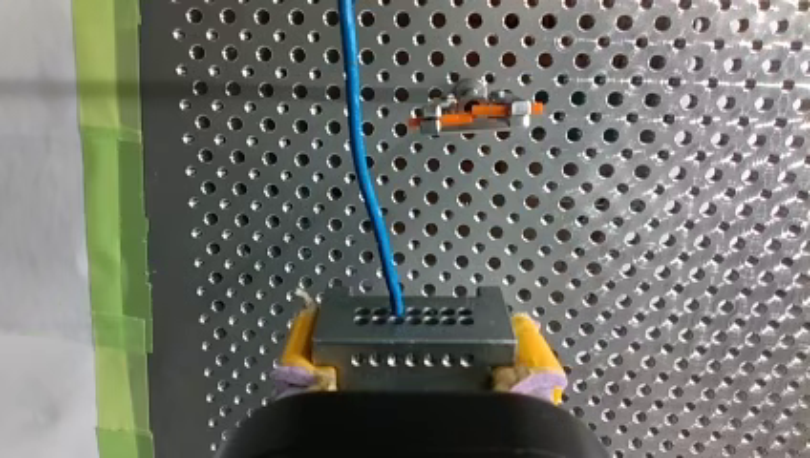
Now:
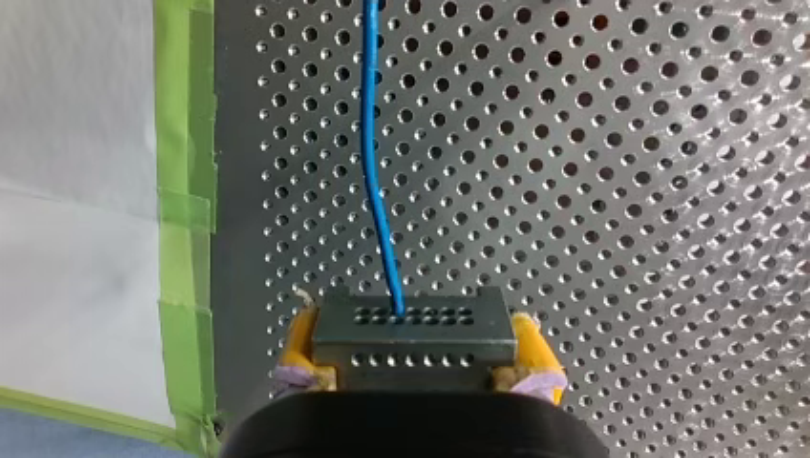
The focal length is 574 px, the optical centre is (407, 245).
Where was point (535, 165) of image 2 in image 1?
[462, 261]
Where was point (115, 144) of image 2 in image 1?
[46, 271]
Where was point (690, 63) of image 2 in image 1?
[588, 163]
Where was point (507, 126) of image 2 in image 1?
[431, 228]
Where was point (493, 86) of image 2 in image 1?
[415, 193]
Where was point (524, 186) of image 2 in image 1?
[453, 282]
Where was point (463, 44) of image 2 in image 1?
[382, 158]
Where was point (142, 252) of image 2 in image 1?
[76, 378]
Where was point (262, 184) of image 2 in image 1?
[198, 299]
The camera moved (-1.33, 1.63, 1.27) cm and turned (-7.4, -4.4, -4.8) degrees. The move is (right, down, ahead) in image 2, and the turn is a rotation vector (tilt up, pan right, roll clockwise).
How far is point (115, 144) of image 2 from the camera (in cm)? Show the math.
In image 1: (46, 271)
Lens distortion: small
Corrected for the turn = (46, 271) rotated by (7.4, 4.4, 4.8) degrees = (105, 170)
Disparity in y = 170 - 144 = 26 px
Pixels from centre = 170 - 245 = -75 px
Depth = (focal length * move down - pixels from centre * move ahead) / disparity = (574 * 1.63 - (-75) * 1.27) / 26 = (935.62 - (-95.25)) / 26 = 1030.87 / 26 = 39.6 cm
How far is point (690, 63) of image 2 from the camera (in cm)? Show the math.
In image 1: (588, 163)
Lens distortion: small
Corrected for the turn = (588, 163) rotated by (7.4, 4.4, 4.8) degrees = (653, 100)
Disparity in x = 653 - 690 = -37 px
Pixels from centre = 653 - 407 = 246 px
Depth = (focal length * move right - pixels from centre * move ahead) / disparity = (574 * (-1.33) - 246 * 1.27) / (-37) = (-763.42 - 312.42) / (-37) = -1075.84 / (-37) = 29.1 cm
